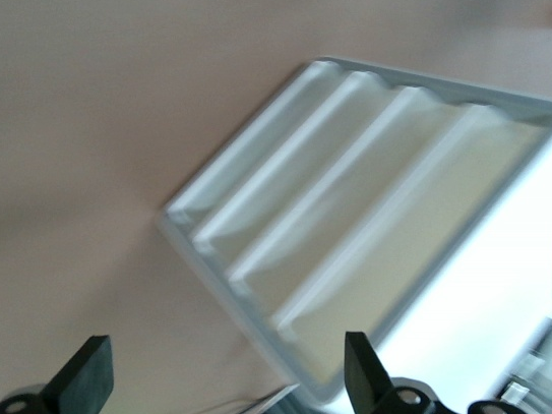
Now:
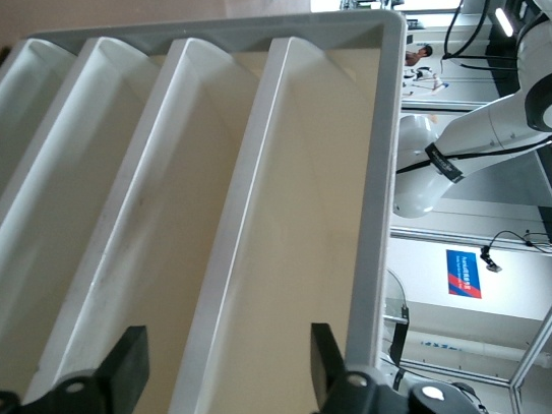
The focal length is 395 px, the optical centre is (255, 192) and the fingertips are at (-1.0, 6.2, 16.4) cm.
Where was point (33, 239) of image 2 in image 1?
[278, 177]
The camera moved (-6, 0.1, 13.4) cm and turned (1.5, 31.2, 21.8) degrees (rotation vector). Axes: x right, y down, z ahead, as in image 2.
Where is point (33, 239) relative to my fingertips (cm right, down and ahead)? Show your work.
Match in image 1: (278, 177)
Lens distortion: small
Corrected for the turn = (278, 177) rotated by (-1.5, -31.2, -21.8) degrees = (46, 223)
Parallax in y = 223 - 239 = -16 px
Pixels from centre = 223 - 192 = 31 px
Depth = (focal length × move down - pixels from centre × move ahead) / parallax = (395 × 0.1 - 31 × 13.4) / (-16) = (39.5 - 415.4) / (-16) = -375.9 / (-16) = 23.5 cm
Right of the camera = (x - centre x) × depth / focal length = (33 - 255) × 23.5 / 395 = -13.2 cm
Down from the camera = (y - centre y) × depth / focal length = (239 - 192) × 23.5 / 395 = 2.8 cm
Offset = (right, down, depth) - fingertips = (-13.2, 2.8, 23.5) - (-1.0, 6.2, 16.4) = (-12.2, -3.4, 7.1) cm
Would closing now pinch that exact spot? no
